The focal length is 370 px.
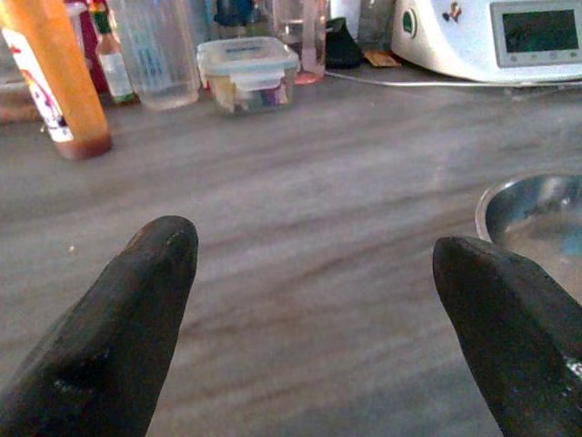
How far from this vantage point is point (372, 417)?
0.15 metres

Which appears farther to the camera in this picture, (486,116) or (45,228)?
(486,116)

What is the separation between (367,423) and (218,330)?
0.08 m

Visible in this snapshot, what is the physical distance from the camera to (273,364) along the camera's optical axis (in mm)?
173

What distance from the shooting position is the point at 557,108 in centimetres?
42.4

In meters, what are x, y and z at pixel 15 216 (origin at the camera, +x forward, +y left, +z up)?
(0.279, 0.210, 0.000)

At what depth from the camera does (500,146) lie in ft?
1.15

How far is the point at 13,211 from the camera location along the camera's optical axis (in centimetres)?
28.3

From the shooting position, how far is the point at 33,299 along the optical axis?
211 millimetres

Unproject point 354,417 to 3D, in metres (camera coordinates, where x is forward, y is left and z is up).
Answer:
(0.153, -0.026, -0.083)

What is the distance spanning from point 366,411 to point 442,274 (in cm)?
8.7

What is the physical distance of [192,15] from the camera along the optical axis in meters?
0.56

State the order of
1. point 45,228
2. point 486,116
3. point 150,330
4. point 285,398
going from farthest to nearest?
point 486,116 → point 45,228 → point 285,398 → point 150,330

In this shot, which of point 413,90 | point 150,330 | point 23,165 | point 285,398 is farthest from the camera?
point 413,90

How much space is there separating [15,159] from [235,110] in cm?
22.3

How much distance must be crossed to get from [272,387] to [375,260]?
0.10 metres

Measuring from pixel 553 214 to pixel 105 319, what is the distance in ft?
0.84

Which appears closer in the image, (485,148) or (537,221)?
(537,221)

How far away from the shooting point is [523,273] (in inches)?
2.93

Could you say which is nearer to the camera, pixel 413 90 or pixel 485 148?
pixel 485 148

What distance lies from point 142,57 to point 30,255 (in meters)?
0.31

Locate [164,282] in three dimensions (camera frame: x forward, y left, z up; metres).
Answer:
(0.077, 0.027, -0.014)

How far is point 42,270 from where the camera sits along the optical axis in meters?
0.23
